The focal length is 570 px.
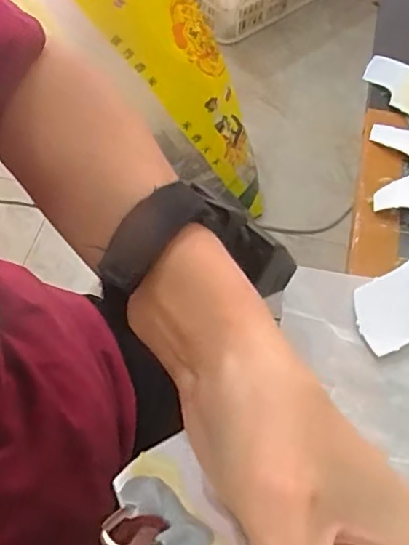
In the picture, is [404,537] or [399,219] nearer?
[404,537]

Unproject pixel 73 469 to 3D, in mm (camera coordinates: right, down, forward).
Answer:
(-77, 113, 348)

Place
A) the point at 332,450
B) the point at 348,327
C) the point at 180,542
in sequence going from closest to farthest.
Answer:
the point at 332,450, the point at 180,542, the point at 348,327

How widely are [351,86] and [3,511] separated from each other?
1.250 m

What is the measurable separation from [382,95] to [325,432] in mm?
293

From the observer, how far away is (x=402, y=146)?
36.9 centimetres

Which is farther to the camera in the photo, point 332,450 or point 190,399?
point 190,399

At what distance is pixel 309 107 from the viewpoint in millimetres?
1342

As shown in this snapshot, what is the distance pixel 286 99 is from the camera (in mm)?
1374

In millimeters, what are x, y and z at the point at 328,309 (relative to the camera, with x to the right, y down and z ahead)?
(68, 19, 316)

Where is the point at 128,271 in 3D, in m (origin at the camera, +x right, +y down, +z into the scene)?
(-0.031, -0.002, 0.230)

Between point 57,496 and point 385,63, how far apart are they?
0.361 meters

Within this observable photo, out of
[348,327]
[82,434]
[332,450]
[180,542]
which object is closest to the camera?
[332,450]

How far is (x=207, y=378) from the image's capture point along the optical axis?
209mm

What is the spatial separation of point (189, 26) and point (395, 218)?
69.4 cm

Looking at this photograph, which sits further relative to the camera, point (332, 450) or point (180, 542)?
point (180, 542)

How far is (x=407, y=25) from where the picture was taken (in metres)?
0.434

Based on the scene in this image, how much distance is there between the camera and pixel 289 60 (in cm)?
140.9

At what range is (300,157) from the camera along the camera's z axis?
4.290 ft

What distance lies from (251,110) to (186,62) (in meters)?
0.469

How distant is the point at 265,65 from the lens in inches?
55.66

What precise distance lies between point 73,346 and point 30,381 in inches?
2.97

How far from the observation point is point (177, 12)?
34.62 inches
